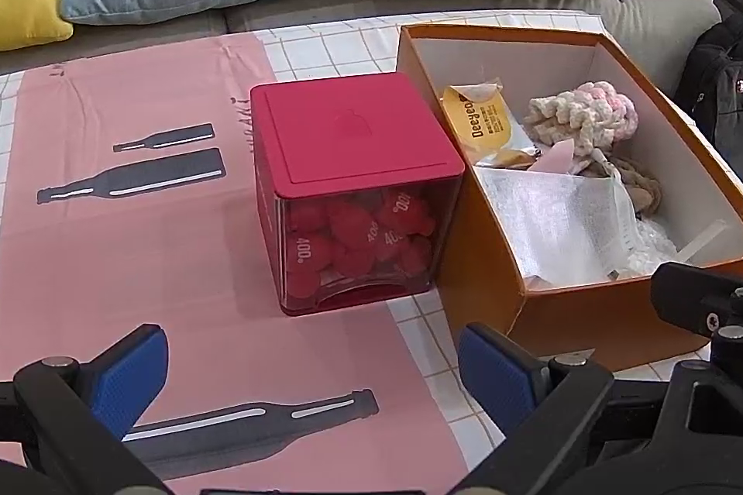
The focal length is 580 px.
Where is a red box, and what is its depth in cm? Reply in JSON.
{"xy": [359, 173], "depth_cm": 33.7}
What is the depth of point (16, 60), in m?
0.660
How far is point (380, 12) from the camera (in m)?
0.792
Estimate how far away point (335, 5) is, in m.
0.771
